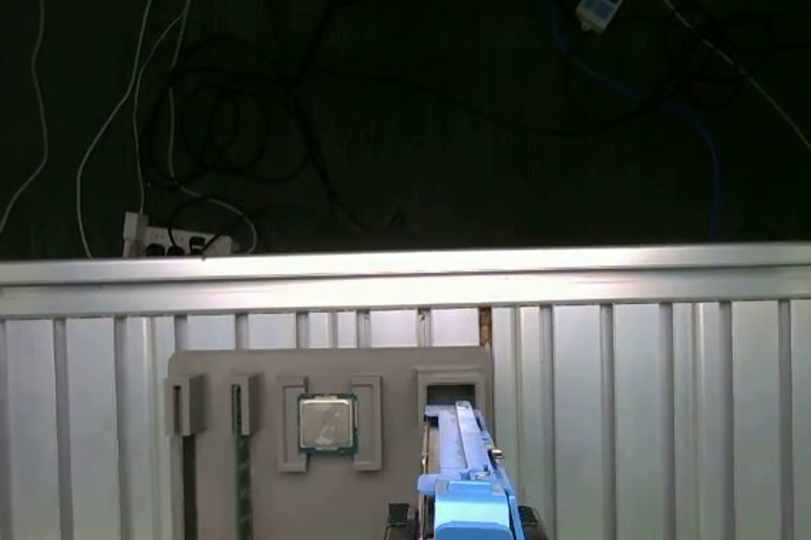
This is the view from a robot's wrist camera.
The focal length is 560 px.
> If the power strip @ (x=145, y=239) were slid straight toward the processor chip @ (x=326, y=415), would it move right or left across the image?
Right.
> Sliding the processor chip @ (x=326, y=415) straight sideways in the image until it meets the power strip, which direction would it travel: left or right?
Left.
> If you swept your eyes down from the top edge of the picture, which of the processor chip @ (x=326, y=415) or the power strip would you come to first?
The power strip.
